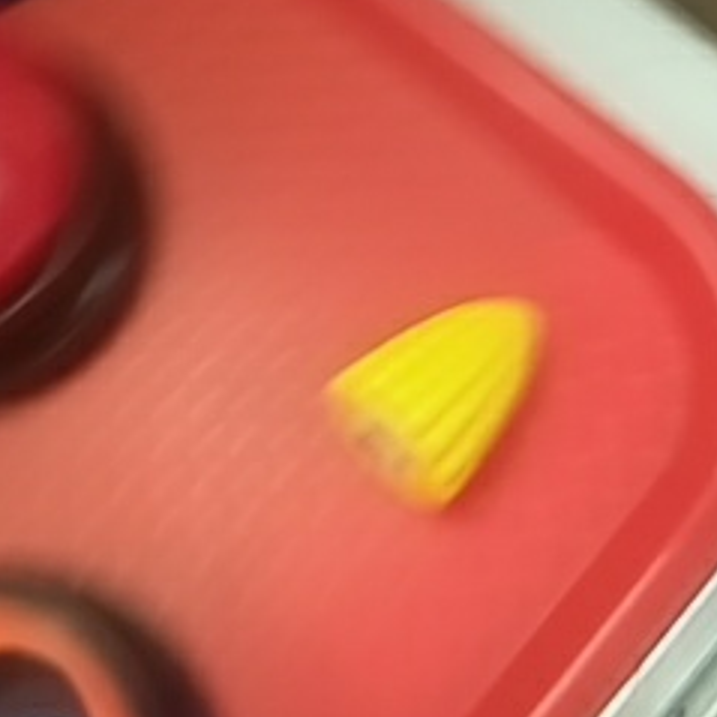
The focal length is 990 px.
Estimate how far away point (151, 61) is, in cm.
23.5
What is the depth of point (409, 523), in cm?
20.6
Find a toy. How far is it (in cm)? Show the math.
Pixel: (442, 397)
Edges: (401, 333), (503, 435)
Size in the image = sqrt((503 - 401)^2 + (435 - 333)^2) = 144 px
True size: about 2.8 cm
Distance from the camera = focal length * true size / size in the image = 990 * 2.8 / 144 = 19.2 cm
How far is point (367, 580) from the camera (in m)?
0.202
